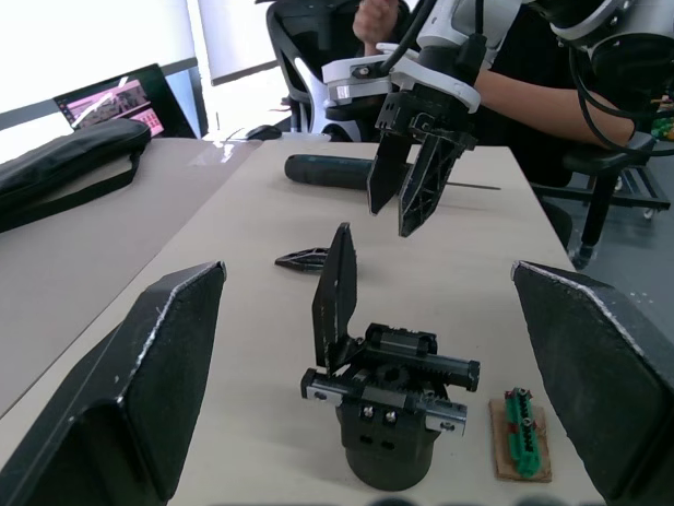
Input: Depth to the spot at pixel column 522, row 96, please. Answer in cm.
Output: 74.9cm
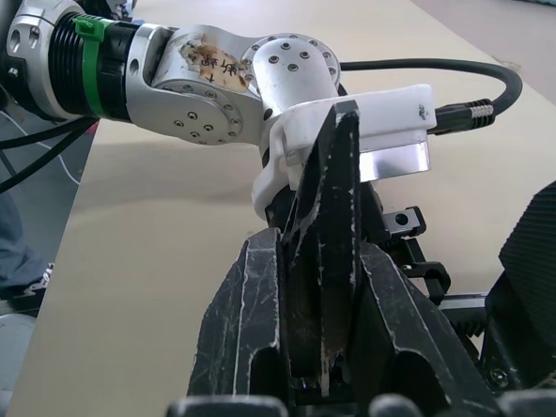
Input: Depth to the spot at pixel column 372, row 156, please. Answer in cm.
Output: 10.7cm
